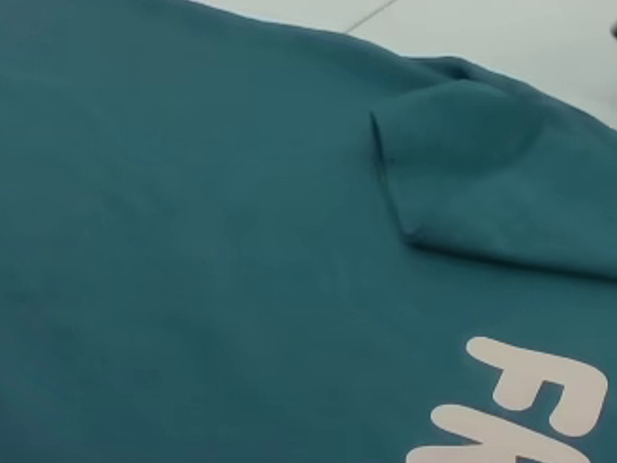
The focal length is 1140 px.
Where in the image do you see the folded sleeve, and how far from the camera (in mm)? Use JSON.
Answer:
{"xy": [459, 143], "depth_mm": 479}

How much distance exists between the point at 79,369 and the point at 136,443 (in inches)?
1.57

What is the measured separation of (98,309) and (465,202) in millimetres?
148

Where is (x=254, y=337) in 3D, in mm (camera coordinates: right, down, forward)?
(-18, 36, 382)

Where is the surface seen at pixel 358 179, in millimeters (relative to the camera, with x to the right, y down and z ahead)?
(20, -21, 462)

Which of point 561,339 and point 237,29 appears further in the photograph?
point 237,29

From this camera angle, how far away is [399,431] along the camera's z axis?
0.35m

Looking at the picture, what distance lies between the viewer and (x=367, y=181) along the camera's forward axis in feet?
1.51

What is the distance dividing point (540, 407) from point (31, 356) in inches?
6.45

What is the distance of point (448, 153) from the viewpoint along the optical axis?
474 millimetres

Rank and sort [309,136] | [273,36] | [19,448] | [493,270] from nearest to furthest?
[19,448] < [493,270] < [309,136] < [273,36]

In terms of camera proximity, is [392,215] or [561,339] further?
[392,215]

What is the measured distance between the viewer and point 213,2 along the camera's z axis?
0.62 metres

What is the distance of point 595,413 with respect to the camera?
352 mm

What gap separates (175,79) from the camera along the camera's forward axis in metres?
0.53

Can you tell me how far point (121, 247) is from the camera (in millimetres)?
425

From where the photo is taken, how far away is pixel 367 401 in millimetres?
357

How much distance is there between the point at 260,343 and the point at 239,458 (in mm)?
51
